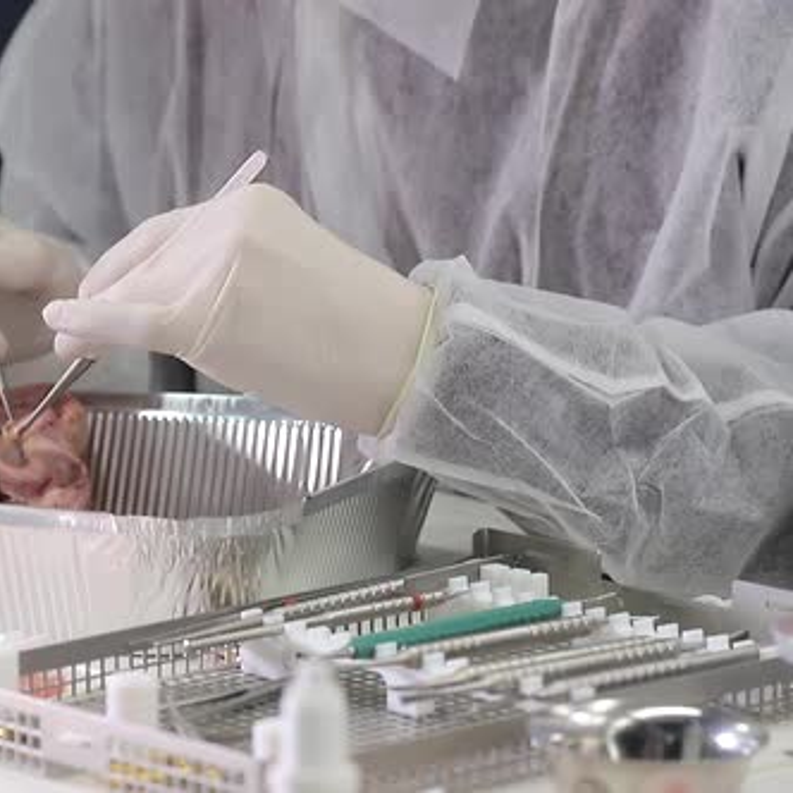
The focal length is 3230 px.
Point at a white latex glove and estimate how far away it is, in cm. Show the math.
Position in the image: (256, 309)
Edges: (89, 271), (419, 342)
Size in the image = sqrt((419 - 89)^2 + (342 - 271)^2) = 338 px
True size ≈ 12.1 cm
Distance from the camera = focal length * true size / size in the image = 3230 * 12.1 / 338 = 115.6 cm
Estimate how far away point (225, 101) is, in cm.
162.4
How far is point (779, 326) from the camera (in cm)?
125.2
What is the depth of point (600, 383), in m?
1.178
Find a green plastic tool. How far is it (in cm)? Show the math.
Position in the image: (459, 626)
Edges: (352, 648), (562, 605)
Size in the image = sqrt((562 - 352)^2 + (648 - 605)^2) = 214 px
True size ≈ 6.9 cm
Distance from the camera = focal length * true size / size in the image = 3230 * 6.9 / 214 = 104.1 cm
